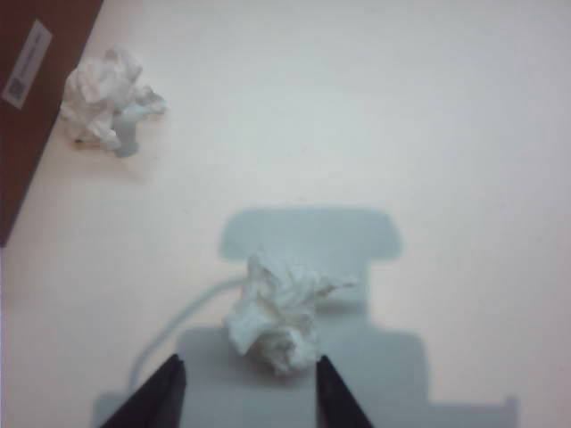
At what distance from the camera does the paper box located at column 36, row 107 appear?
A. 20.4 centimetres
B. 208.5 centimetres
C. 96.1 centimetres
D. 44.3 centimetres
A

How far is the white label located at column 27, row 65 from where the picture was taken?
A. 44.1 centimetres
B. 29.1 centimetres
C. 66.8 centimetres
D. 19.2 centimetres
D

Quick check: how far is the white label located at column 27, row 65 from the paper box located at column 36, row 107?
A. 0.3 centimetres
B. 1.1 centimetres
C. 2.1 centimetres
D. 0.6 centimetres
C

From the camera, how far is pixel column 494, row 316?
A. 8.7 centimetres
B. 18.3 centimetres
B

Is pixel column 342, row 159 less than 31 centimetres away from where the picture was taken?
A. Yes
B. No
A

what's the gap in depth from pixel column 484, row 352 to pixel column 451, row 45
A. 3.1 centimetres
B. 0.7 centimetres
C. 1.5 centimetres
A

